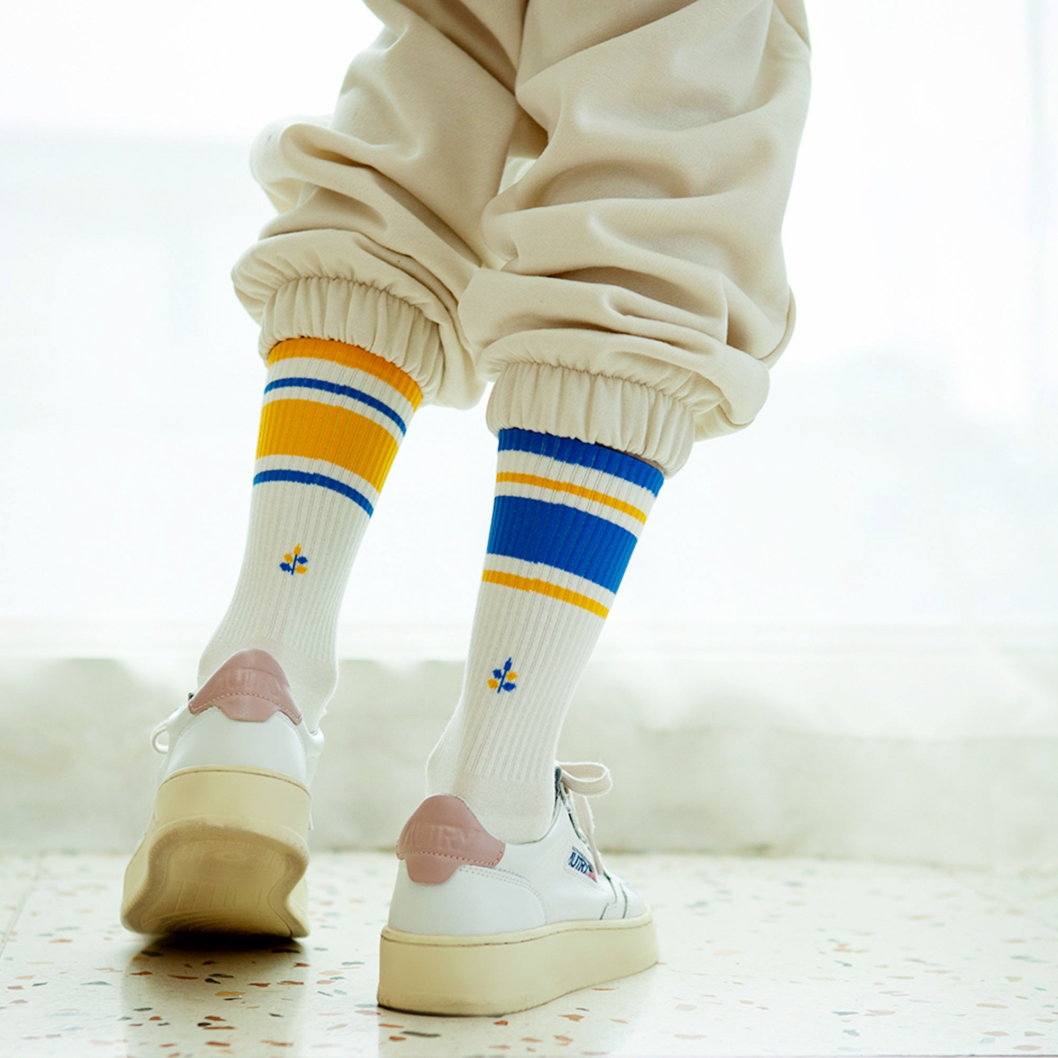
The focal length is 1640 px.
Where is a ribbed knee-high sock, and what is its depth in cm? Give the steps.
Location: (537, 620)
Edge pixels: (483, 823), (585, 442)
Span in the image = √((585 − 483)² + (823 − 442)²) = 394 px
True span ≈ 22.1 cm
Distance = focal length × true span ÷ span in the image = 1640 × 22.1 ÷ 394 = 92.0 cm
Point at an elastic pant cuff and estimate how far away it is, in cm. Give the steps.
Location: (593, 411)
Edge pixels: (492, 388), (693, 437)
Span in the image = √((693 − 492)² + (437 − 388)²) = 207 px
True span ≈ 11.4 cm
Distance = focal length × true span ÷ span in the image = 1640 × 11.4 ÷ 207 = 90.3 cm
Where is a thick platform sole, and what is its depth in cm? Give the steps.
Location: (509, 965)
Edge pixels: (380, 982), (655, 946)
Span in the image = √((655 − 380)² + (982 − 946)²) = 277 px
True span ≈ 15.1 cm
Distance = focal length × true span ÷ span in the image = 1640 × 15.1 ÷ 277 = 89.4 cm
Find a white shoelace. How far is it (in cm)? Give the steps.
Location: (581, 791)
Edge pixels: (581, 760), (596, 874)
Span in the image = √((596 − 581)² + (874 − 760)²) = 115 px
True span ≈ 7.2 cm
Distance = focal length × true span ÷ span in the image = 1640 × 7.2 ÷ 115 = 102.7 cm
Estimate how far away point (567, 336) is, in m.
0.878
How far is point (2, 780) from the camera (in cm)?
135.8
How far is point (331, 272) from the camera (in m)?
0.982
